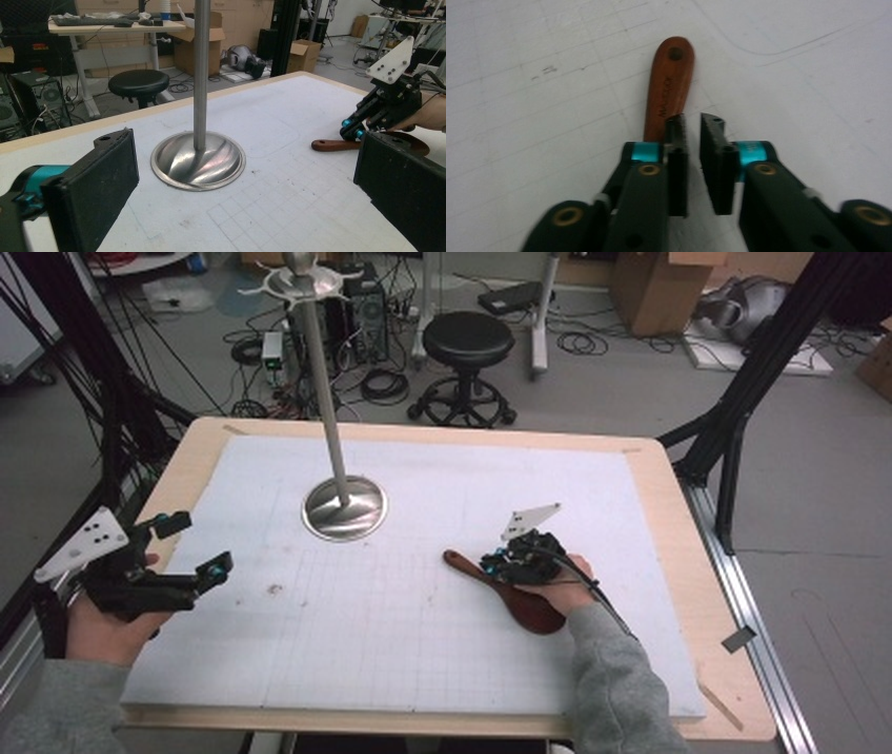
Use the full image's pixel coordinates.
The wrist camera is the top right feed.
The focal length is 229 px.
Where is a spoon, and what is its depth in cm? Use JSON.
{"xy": [667, 83], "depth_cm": 11.7}
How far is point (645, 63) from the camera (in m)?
0.139
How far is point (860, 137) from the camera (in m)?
0.114
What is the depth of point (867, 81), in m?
0.129
